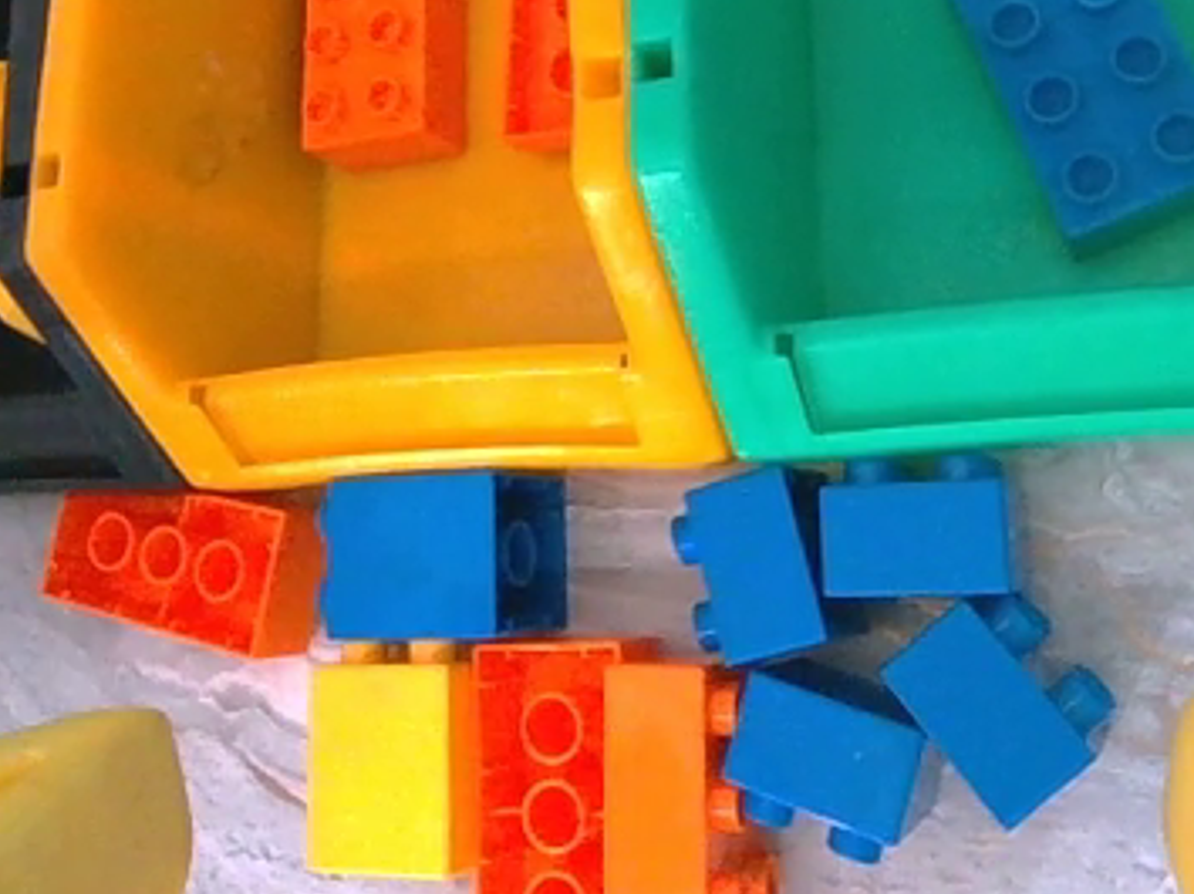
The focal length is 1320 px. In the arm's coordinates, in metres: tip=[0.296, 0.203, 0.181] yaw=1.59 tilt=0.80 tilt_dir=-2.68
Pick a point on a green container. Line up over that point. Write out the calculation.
Green container: pixel (1094, 349)
Going straight down, the gripper lands at: (1005, 679)
Error right in the image ≈ 0.020 m
Error up in the image ≈ 0.050 m
Image right, in the arm's axes = (cos(yaw), sin(yaw)) = (cos(1.59), sin(1.59)) = (-0.019, 1.000)
Image up, in the arm's axes = (-sin(yaw), cos(yaw)) = (-1.000, -0.019)
Move = error right * image right + error up * image up = 0.020 * (-0.019, 1.000) + 0.050 * (-1.000, -0.019) = (-0.050, 0.019) m
Target = tip + move = (0.296, 0.203) + (-0.050, 0.019) = (0.246, 0.222) m
Length of the move = sqrt((-0.050)^2 + 0.019^2) = 0.053 m
Lined up already (within 0.02 m)? 0.053 >= 0.02, so no
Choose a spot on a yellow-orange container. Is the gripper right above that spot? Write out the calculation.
Yellow-orange container: pixel (392, 389)
Going straight down, the gripper lands at: (1005, 679)
Error right in the image ≈ -0.107 m
Error up in the image ≈ 0.054 m
Image right, in the arm's axes = (cos(yaw), sin(yaw)) = (cos(1.59), sin(1.59)) = (-0.019, 1.000)
Image up, in the arm's axes = (-sin(yaw), cos(yaw)) = (-1.000, -0.019)
Move = error right * image right + error up * image up = -0.107 * (-0.019, 1.000) + 0.054 * (-1.000, -0.019) = (-0.052, -0.108) m
Target = tip + move = (0.296, 0.203) + (-0.052, -0.108) = (0.244, 0.095) m
Length of the move = sqrt((-0.052)^2 + (-0.108)^2) = 0.120 m
Lined up (within 0.02 m)? 0.120 >= 0.02, so no
